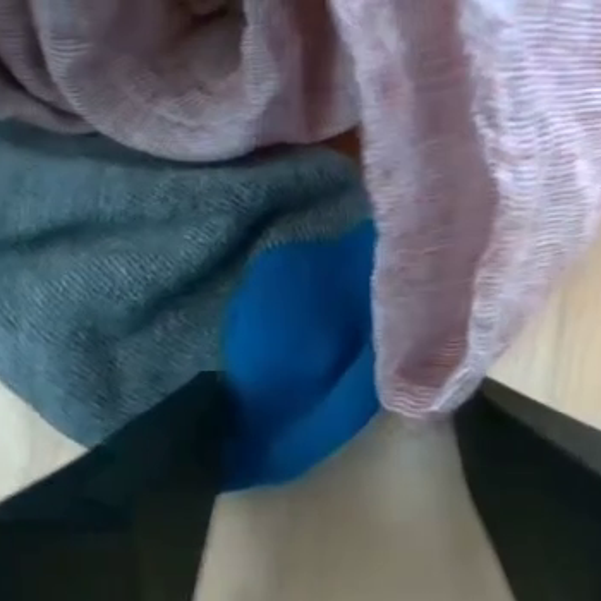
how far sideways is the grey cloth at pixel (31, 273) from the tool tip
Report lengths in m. 0.059 m left
